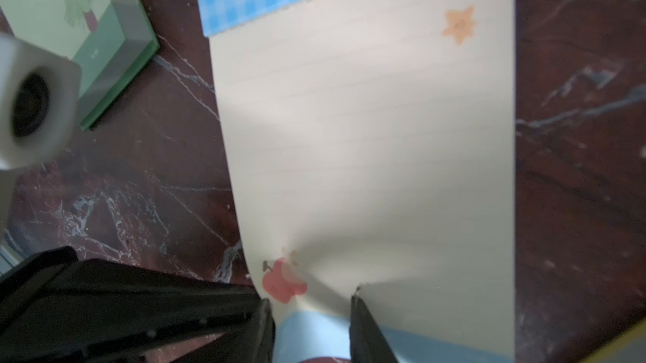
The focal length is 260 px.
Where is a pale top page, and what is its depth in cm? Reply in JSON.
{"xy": [365, 84], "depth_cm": 8.3}
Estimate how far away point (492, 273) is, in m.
0.084
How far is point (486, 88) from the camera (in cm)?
7.4
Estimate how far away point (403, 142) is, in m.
0.084
